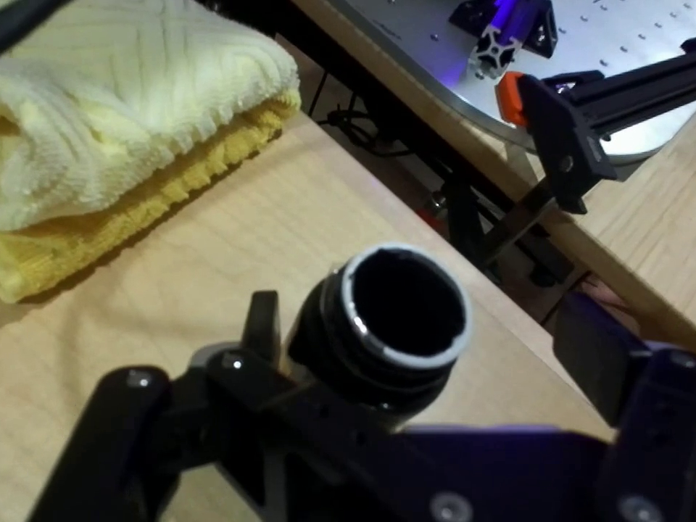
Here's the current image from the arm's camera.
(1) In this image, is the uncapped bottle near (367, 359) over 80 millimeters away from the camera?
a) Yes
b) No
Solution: a) Yes
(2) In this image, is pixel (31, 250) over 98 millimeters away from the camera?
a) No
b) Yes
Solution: b) Yes
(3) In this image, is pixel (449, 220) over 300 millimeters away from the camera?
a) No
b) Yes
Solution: b) Yes
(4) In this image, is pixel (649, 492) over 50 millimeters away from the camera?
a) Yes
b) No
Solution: a) Yes
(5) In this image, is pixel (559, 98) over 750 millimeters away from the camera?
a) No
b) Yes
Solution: a) No
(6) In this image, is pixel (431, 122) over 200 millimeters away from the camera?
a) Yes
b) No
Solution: a) Yes
